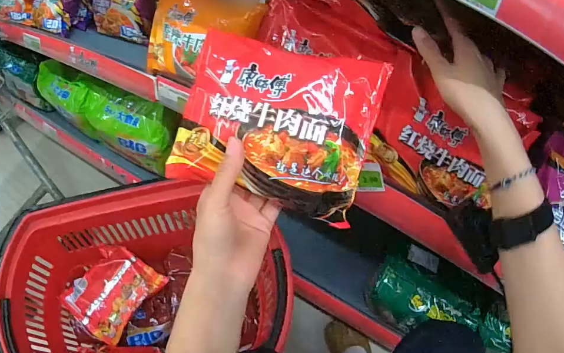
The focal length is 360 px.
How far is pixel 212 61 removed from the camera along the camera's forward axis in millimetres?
323

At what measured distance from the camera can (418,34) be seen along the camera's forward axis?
0.322 meters

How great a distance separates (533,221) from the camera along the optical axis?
239 mm

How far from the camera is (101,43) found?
0.533 metres

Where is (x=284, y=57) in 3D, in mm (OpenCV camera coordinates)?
(4, -107, 313)

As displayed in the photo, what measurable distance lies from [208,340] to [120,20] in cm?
50.8

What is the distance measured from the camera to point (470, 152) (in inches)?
13.87

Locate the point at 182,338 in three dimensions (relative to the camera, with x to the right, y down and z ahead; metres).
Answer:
(-0.079, 0.132, 0.268)

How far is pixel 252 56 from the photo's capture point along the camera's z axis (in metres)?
0.315

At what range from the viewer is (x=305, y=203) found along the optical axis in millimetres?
310

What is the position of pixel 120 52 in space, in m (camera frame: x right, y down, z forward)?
(-0.254, -0.208, 0.523)

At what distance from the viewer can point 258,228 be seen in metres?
0.338

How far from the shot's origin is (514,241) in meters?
0.258

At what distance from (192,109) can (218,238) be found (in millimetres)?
128
